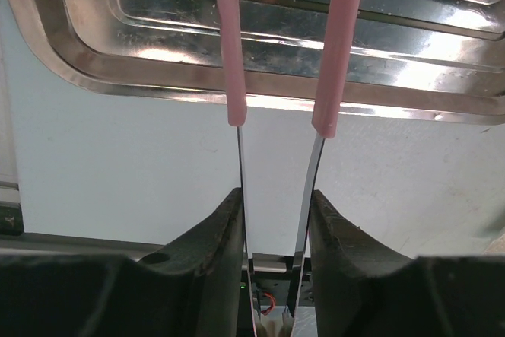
| remaining TCP advance to the grey metal tray at <473, 39> | 11.4 centimeters |
| the grey metal tray at <473, 39> lateral side relative to the gripper | right |
